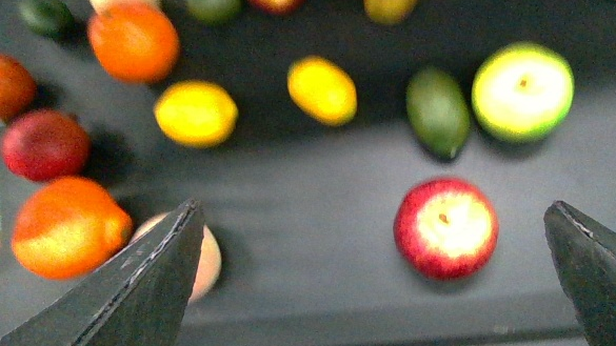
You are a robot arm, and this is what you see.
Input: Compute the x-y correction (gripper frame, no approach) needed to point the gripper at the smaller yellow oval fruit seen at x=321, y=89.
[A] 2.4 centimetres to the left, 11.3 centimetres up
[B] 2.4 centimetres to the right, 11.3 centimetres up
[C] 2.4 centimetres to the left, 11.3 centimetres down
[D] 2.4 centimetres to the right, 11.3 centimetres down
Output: [C] 2.4 centimetres to the left, 11.3 centimetres down
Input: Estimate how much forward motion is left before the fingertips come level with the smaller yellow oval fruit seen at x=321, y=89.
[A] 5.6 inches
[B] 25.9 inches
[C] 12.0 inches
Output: [C] 12.0 inches
